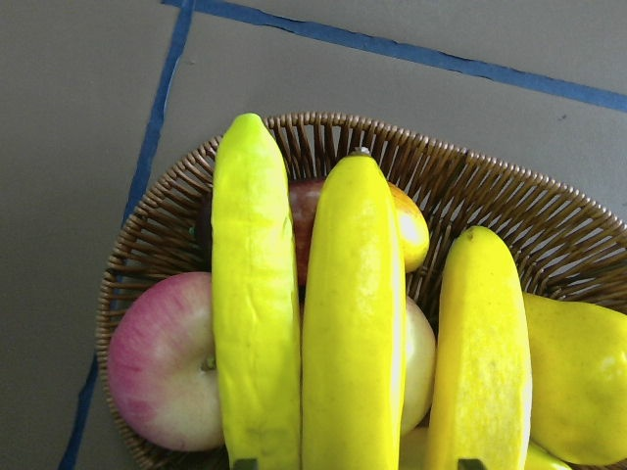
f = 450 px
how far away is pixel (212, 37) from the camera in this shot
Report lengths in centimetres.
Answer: Around 28.5 cm.
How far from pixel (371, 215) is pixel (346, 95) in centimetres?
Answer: Around 12.5 cm.
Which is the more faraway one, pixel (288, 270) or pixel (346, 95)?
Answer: Pixel (346, 95).
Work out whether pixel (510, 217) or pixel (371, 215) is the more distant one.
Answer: Pixel (510, 217).
